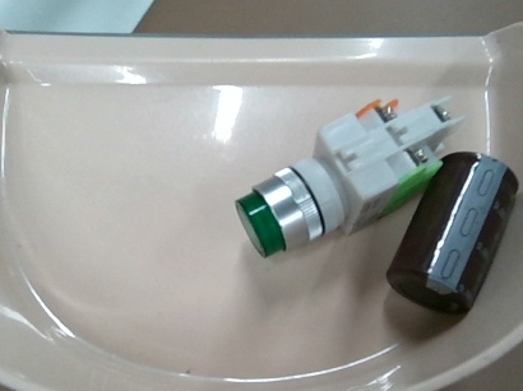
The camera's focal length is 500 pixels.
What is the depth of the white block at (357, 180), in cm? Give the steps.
Actual size ~ 3.9 cm
Endpoints: (318, 134), (385, 212)
Size in pixels = sqrt((385 - 318)**2 + (212 - 134)**2) = 103 px
Depth = focal length * actual size / size in pixels = 500 * 3.9 / 103 = 18.9 cm
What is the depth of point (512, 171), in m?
0.180
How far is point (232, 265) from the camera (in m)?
0.193
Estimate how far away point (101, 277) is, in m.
0.187
